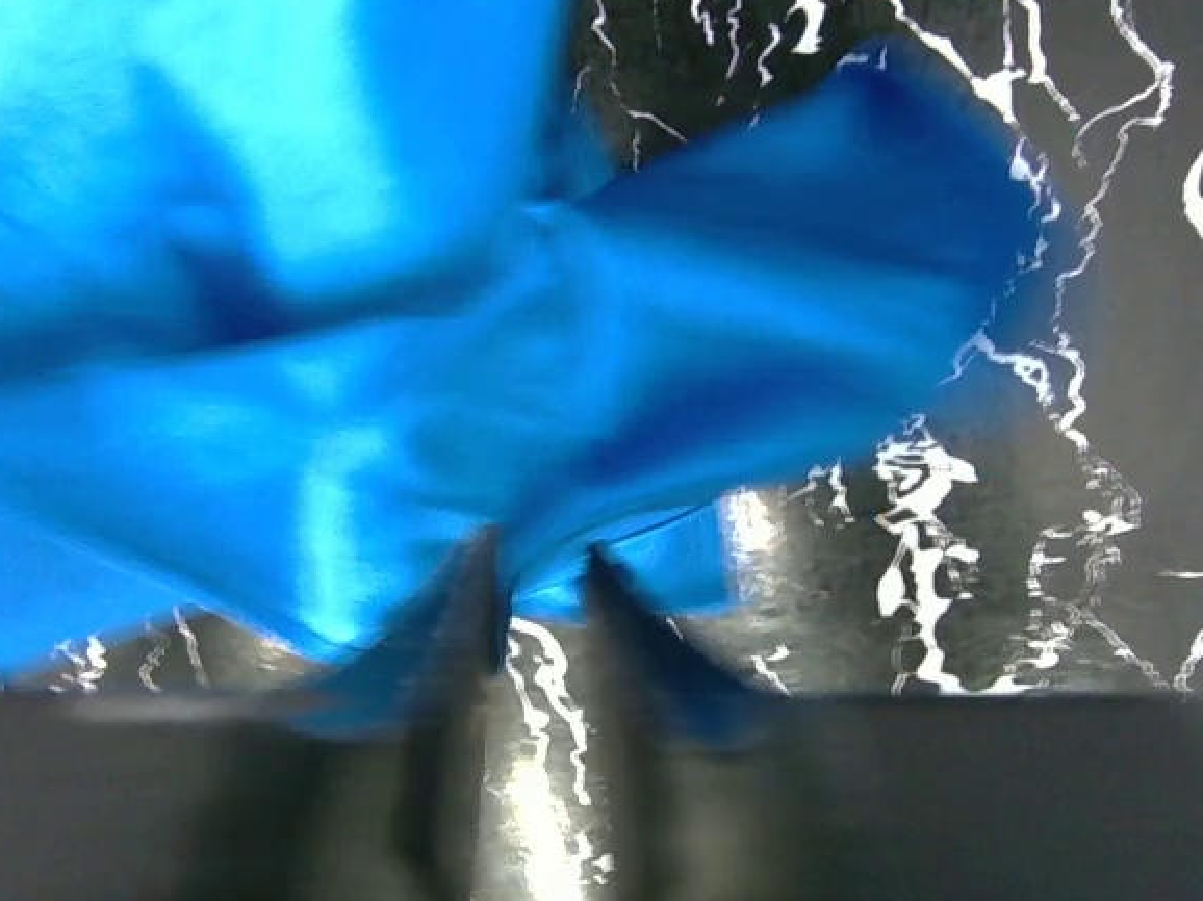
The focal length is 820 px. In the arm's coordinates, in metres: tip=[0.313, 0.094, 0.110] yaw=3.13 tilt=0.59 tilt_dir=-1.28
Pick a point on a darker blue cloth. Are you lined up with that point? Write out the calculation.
Darker blue cloth: at (267, 294)
Going straight down, the gripper lands at: (606, 412)
Error right in the picture ~ -0.090 m
Error up in the picture ~ 0.037 m
Picture right, in the arm's axes = (cos(yaw), sin(yaw)) = (cos(3.13), sin(3.13)) = (-1.000, 0.012)
Picture up, in the arm's axes = (-sin(yaw), cos(yaw)) = (-0.012, -1.000)
Move = error right * picture right + error up * picture up = -0.090 * (-1.000, 0.012) + 0.037 * (-0.012, -1.000) = (0.090, -0.038) m
Goal = tip + move = (0.313, 0.094) + (0.090, -0.038) = (0.403, 0.056) m
Distance to move = sqrt(0.090**2 + (-0.038)**2) = 0.098 m
Lined up (within 0.02 m)? 0.098 >= 0.02, so no
